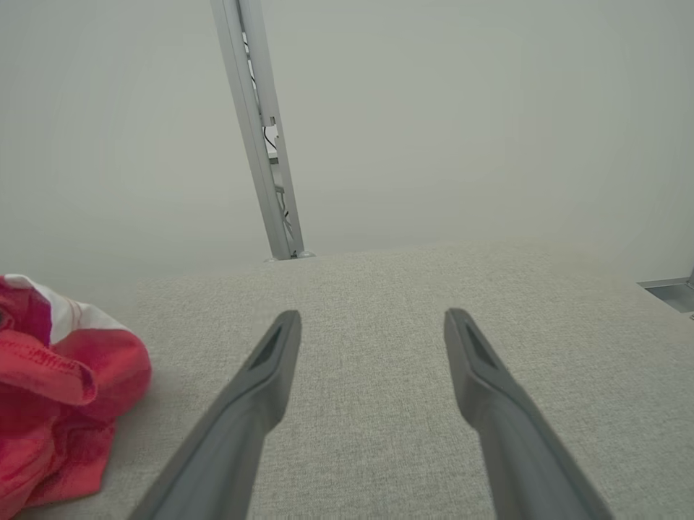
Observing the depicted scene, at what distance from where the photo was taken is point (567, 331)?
267mm

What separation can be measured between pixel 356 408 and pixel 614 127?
765 mm

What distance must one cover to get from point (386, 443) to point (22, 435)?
179mm

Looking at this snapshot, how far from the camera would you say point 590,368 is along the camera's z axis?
0.229 meters

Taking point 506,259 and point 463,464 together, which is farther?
point 506,259

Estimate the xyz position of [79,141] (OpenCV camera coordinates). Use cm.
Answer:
(-46.0, -20.3, 64.9)

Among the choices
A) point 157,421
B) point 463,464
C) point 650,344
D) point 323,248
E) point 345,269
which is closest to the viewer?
point 463,464

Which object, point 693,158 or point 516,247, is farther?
point 693,158

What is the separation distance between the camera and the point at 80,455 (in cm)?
19.3

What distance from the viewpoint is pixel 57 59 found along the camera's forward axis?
0.594m

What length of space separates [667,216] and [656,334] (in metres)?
0.708

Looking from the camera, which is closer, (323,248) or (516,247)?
(516,247)

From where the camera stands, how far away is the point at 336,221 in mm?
744

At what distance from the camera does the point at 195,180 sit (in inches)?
27.07

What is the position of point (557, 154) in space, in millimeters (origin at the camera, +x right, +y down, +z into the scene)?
(412, -207, 695)

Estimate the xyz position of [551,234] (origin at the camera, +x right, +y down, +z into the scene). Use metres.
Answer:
(0.450, -0.057, 0.770)

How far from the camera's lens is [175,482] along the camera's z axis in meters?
0.057

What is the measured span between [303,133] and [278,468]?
589 mm

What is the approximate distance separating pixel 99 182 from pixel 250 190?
267 mm

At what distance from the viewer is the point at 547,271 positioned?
0.359 m

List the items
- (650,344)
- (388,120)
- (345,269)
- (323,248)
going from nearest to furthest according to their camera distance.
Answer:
1. (650,344)
2. (345,269)
3. (388,120)
4. (323,248)

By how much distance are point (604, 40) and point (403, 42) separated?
0.352 metres

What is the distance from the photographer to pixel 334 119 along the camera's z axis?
65.9 centimetres
